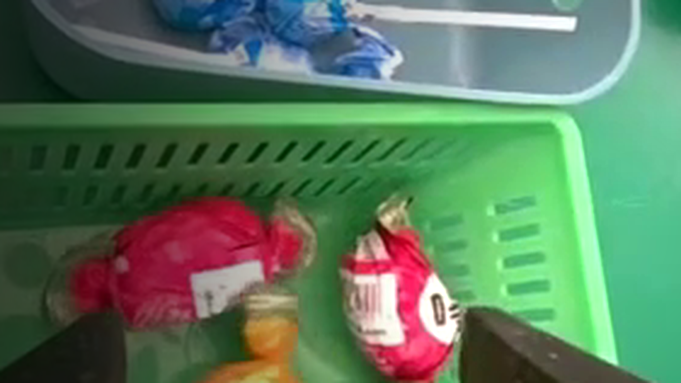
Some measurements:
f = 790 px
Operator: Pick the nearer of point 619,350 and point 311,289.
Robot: point 311,289
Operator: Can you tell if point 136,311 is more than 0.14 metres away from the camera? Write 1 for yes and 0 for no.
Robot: 1
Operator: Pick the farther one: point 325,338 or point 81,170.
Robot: point 325,338
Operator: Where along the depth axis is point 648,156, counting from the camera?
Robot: about 0.286 metres
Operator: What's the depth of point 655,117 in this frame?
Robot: about 0.292 metres
